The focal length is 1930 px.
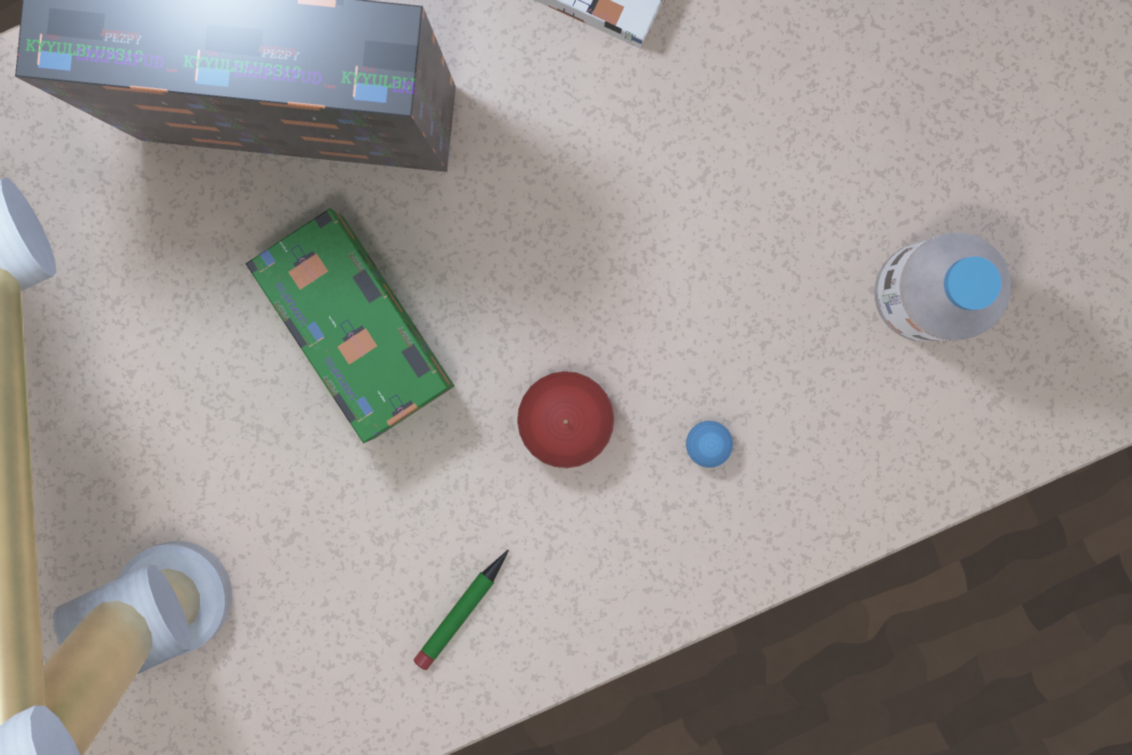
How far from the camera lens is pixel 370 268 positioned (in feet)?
3.856

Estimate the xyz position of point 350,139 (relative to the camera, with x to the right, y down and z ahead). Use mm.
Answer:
(-122, -136, 1097)

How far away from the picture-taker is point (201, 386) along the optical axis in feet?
4.085

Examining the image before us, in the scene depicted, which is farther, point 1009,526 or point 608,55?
point 1009,526

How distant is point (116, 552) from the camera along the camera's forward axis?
1.246 meters

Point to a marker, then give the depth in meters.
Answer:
[458,614], 1.235 meters

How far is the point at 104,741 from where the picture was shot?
4.093ft

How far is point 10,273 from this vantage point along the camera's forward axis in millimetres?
928

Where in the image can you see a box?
(250, 74)

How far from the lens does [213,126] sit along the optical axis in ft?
3.628

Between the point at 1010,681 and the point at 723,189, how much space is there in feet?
2.987

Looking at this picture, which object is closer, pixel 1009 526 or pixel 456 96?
pixel 456 96

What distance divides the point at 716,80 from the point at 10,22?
3.245ft

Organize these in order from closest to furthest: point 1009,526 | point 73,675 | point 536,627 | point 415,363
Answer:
point 73,675 < point 415,363 < point 536,627 < point 1009,526

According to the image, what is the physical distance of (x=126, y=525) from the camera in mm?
1246

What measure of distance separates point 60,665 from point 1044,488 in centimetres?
126.3

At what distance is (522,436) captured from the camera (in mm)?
1208

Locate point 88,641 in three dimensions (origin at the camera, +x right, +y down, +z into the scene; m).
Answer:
(-0.242, 0.134, 0.980)

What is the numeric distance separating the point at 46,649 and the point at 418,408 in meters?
0.296
